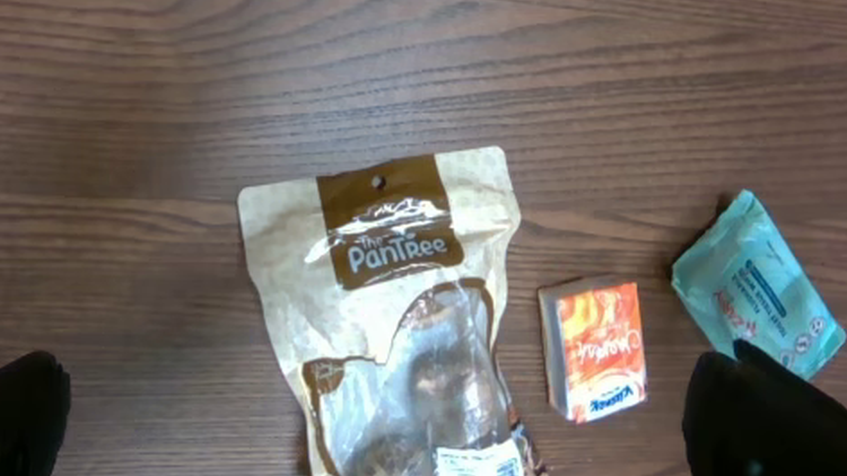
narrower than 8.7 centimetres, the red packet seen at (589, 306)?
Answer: yes
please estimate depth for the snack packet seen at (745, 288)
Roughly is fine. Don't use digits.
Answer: thirty-five centimetres
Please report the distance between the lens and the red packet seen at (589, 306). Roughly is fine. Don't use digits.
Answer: thirty-three centimetres
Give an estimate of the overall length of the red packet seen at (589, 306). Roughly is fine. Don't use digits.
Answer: eight centimetres
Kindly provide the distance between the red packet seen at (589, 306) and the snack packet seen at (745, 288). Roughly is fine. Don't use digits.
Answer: eleven centimetres
